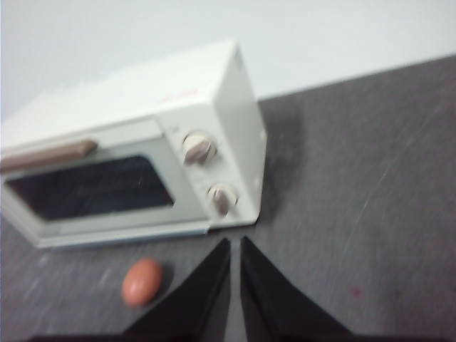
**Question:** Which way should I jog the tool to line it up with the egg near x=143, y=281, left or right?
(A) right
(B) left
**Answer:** B

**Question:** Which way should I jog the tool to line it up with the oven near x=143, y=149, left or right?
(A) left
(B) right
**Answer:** A

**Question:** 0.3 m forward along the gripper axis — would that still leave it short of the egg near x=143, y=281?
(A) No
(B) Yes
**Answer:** A

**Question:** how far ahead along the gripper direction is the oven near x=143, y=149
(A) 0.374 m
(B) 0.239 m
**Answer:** B

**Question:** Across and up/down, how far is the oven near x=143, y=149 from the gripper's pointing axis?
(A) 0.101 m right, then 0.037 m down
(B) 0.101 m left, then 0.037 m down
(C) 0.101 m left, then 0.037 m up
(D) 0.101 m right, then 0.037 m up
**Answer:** B

